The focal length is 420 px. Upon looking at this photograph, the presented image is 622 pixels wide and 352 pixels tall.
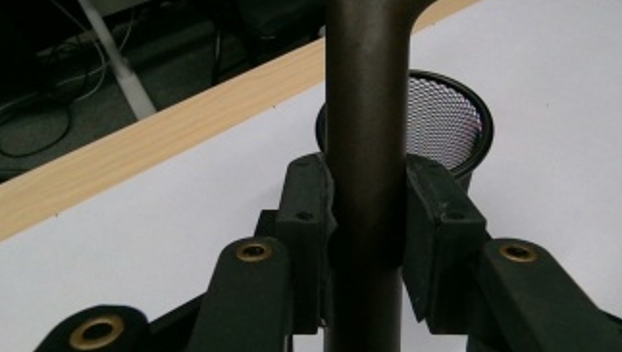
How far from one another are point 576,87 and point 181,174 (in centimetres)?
35.2

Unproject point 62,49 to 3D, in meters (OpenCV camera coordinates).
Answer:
(-1.001, -0.513, 1.765)

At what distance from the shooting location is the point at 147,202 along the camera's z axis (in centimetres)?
33.6

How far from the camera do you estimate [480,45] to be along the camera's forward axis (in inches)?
16.41

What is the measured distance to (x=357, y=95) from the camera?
3.15 inches

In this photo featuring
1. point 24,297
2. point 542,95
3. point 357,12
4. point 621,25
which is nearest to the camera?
point 357,12

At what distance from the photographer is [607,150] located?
1.009ft

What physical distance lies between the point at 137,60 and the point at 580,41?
168.0 centimetres

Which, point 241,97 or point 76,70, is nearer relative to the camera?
point 241,97

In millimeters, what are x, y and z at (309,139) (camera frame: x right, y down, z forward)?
(-1, -31, 359)

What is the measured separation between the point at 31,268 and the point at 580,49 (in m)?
0.507

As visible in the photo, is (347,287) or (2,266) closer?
(347,287)

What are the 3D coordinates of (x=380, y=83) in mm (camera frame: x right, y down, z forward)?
(13, -18, 80)

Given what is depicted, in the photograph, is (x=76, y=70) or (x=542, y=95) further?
(x=76, y=70)

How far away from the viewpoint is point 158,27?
6.228ft

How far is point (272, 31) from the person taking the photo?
973mm

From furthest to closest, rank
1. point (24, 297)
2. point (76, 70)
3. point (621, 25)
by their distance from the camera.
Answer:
point (76, 70), point (621, 25), point (24, 297)

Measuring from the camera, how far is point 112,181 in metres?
0.386

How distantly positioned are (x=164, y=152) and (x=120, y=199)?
0.240 ft

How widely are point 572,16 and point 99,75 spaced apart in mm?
1680

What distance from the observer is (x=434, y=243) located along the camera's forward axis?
0.078m

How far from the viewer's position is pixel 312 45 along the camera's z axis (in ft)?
1.630

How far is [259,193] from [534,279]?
0.901ft
